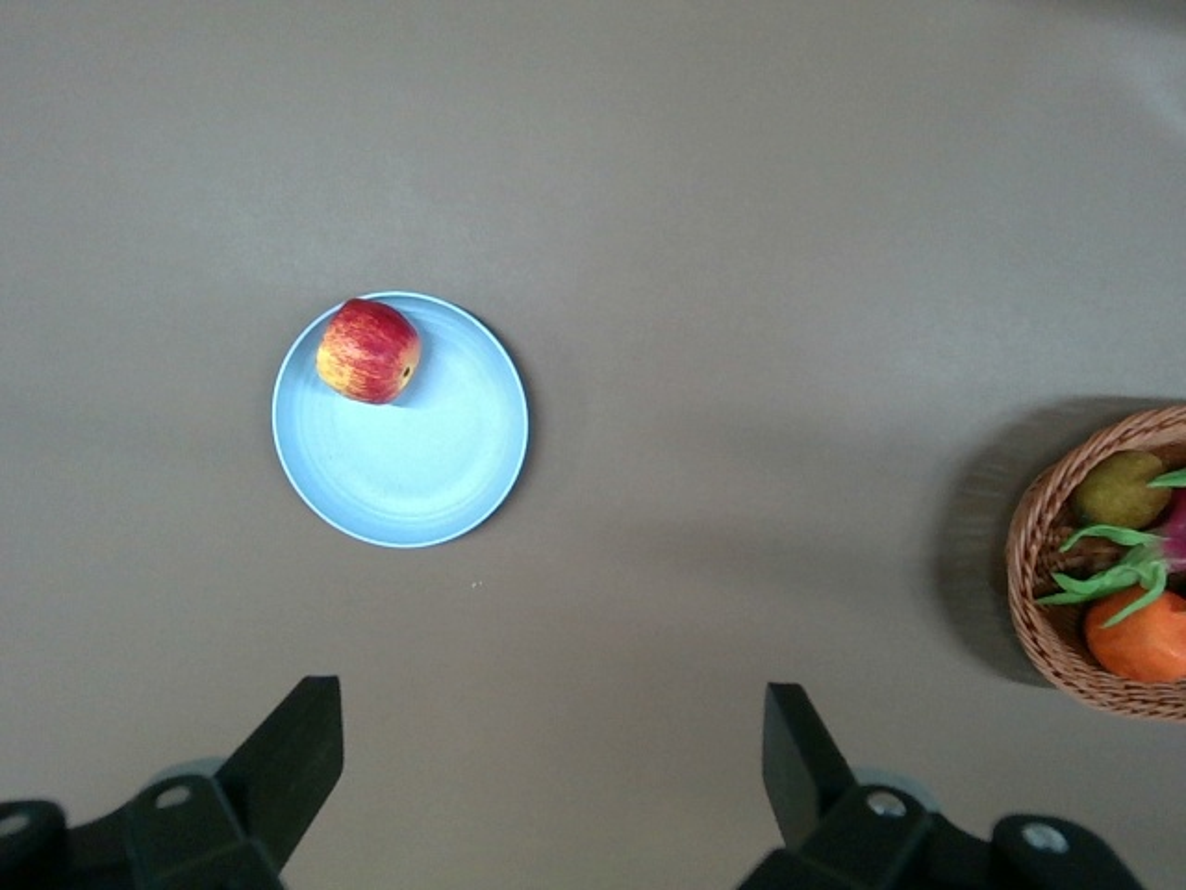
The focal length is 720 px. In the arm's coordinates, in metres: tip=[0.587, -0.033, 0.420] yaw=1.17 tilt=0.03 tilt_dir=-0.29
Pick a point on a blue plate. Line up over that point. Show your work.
Blue plate: at (410, 471)
Spot straight below the gripper: (585, 468)
Gap right in the image ~ -0.142 m
Gap up in the image ~ 0.001 m
Image right, in the arm's axes = (cos(yaw), sin(yaw)) = (cos(1.17), sin(1.17)) = (0.390, 0.921)
Image up, in the arm's axes = (-sin(yaw), cos(yaw)) = (-0.921, 0.390)
Move = gap right * image right + gap up * image up = -0.142 * (0.390, 0.921) + 0.001 * (-0.921, 0.390) = (-0.056, -0.130) m
New position = tip + move = (0.587, -0.033) + (-0.056, -0.130) = (0.531, -0.163) m
Distance to move = sqrt((-0.056)**2 + (-0.130)**2) = 0.142 m
Lined up before the move (within 0.02 m)? 0.142 >= 0.02, so no
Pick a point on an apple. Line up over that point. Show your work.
Apple: at (367, 353)
Spot straight below the gripper: (585, 468)
Gap right in the image ~ -0.149 m
Gap up in the image ~ 0.095 m
Image right, in the arm's axes = (cos(yaw), sin(yaw)) = (cos(1.17), sin(1.17)) = (0.390, 0.921)
Image up, in the arm's axes = (-sin(yaw), cos(yaw)) = (-0.921, 0.390)
Move = gap right * image right + gap up * image up = -0.149 * (0.390, 0.921) + 0.095 * (-0.921, 0.390) = (-0.146, -0.100) m
New position = tip + move = (0.587, -0.033) + (-0.146, -0.100) = (0.441, -0.133) m
Distance to move = sqrt((-0.146)**2 + (-0.100)**2) = 0.177 m
Lined up before the move (within 0.02 m)? 0.177 >= 0.02, so no
